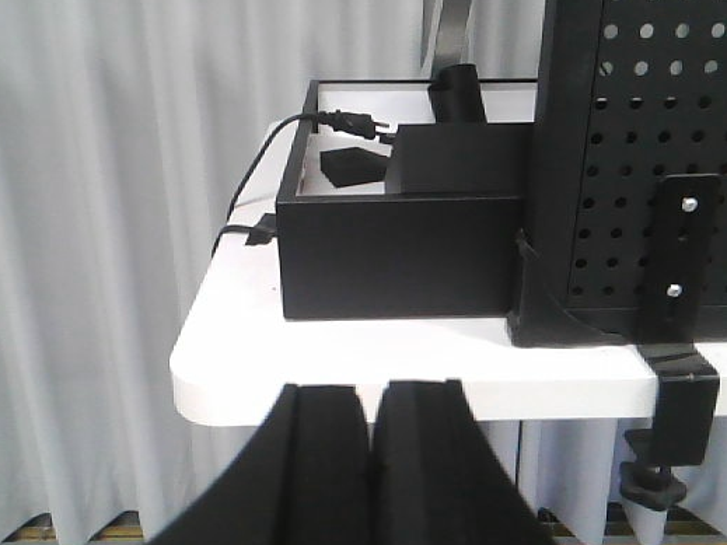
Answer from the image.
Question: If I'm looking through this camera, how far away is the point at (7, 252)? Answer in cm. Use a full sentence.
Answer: From the viewpoint of this photo, the point at (7, 252) is 110.5 cm away.

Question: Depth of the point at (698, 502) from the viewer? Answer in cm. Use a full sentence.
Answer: In this image, the depth of the point at (698, 502) is roughly 135.8 cm.

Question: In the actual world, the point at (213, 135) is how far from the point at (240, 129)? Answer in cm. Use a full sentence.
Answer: The 3D distance between the point at (213, 135) and the point at (240, 129) comes to 4.3 cm.

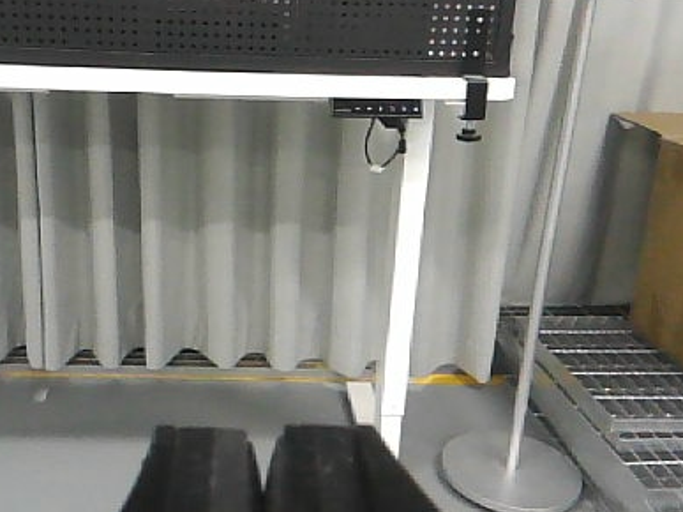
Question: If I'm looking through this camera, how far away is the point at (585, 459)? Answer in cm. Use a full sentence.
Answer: From the viewpoint of this photo, the point at (585, 459) is 182.0 cm away.

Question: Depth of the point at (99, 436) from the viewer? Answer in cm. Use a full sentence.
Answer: In this image, the depth of the point at (99, 436) is roughly 185.3 cm.

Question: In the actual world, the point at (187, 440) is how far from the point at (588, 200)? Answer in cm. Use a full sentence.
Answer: The 3D distance between the point at (187, 440) and the point at (588, 200) comes to 230.7 cm.

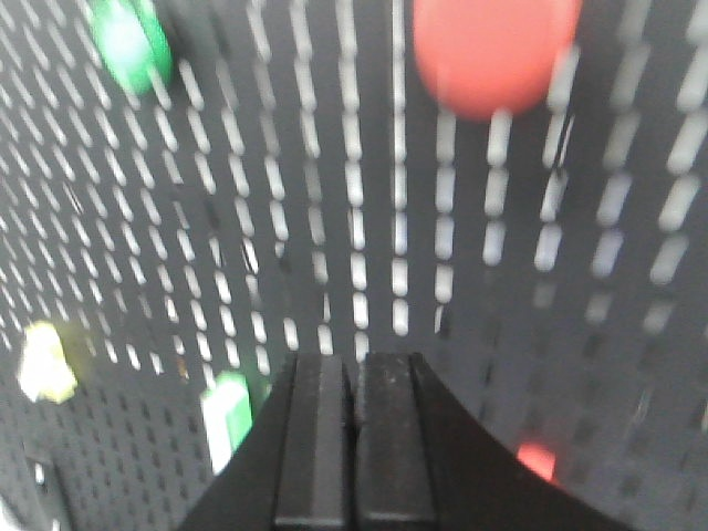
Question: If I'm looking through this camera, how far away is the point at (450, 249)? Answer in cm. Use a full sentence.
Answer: From the viewpoint of this photo, the point at (450, 249) is 18.6 cm away.

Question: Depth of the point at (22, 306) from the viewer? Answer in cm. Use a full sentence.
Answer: In this image, the depth of the point at (22, 306) is roughly 31.5 cm.

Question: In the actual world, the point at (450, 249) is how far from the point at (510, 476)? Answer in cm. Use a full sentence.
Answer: The 3D distance between the point at (450, 249) and the point at (510, 476) comes to 11.9 cm.

